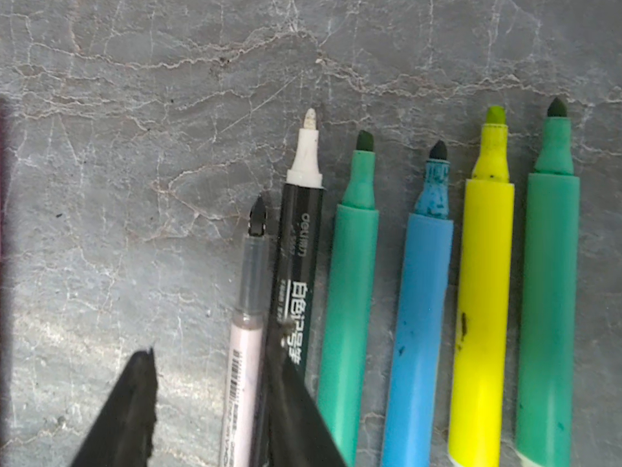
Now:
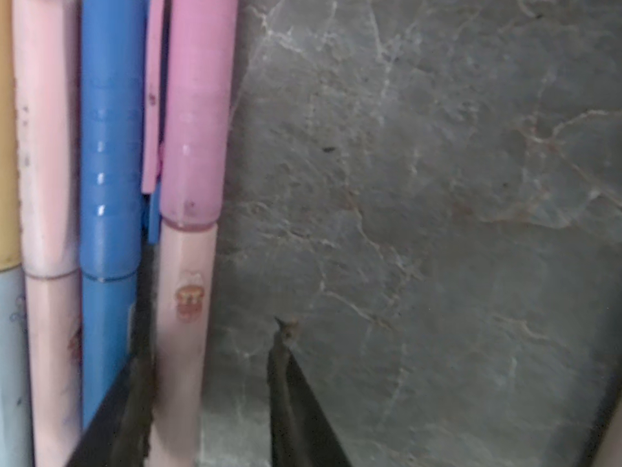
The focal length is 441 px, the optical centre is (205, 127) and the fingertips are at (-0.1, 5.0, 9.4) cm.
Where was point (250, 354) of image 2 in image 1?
[34, 347]
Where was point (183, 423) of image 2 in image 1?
out of view
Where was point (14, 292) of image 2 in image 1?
out of view
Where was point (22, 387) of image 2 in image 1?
out of view
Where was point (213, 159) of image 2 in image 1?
out of view
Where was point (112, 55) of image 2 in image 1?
out of view
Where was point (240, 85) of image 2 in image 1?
[7, 189]
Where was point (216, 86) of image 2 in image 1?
out of view
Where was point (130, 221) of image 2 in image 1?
out of view
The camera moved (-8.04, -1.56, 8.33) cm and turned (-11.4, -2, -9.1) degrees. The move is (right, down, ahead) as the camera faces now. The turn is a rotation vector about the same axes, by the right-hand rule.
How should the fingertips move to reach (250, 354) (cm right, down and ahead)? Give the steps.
Match in image 1: (34, 347)
Lens distortion: small
Without the rotation = (34, 347) rotated by (11.4, 2, 9.1) degrees = (39, 219)
Shift in x = 39 - 250 = -211 px
Pixels from centre = 39 - 205 = -166 px
Depth = (focal length * move right - pixels from centre * move ahead) / shift = (441 * (-8.04) - (-166) * 8.33) / (-211) = (-3545.64 - (-1382.78)) / (-211) = -2162.86 / (-211) = 10.3 cm
Right of the camera: about 1.1 cm
Down from the camera: about 5.0 cm
Offset = (right, down, depth) - fingertips = (1.1, 5.0, 10.3) - (-0.1, 5.0, 9.4) = (1.2, 0.0, 0.9) cm
Would closing now pinch that exact spot? maybe
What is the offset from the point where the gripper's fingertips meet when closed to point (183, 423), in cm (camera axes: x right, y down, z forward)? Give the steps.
Match in image 1: out of view, so can't triangulate
Depth: about 9.8 cm
Right of the camera: about -0.5 cm
Down from the camera: about 6.2 cm
Offset = (right, down, depth) - fingertips = (-0.5, 6.2, 9.8) - (-0.1, 5.0, 9.4) = (-0.4, 1.2, 0.4) cm
Would closing now pinch that exact spot? maybe
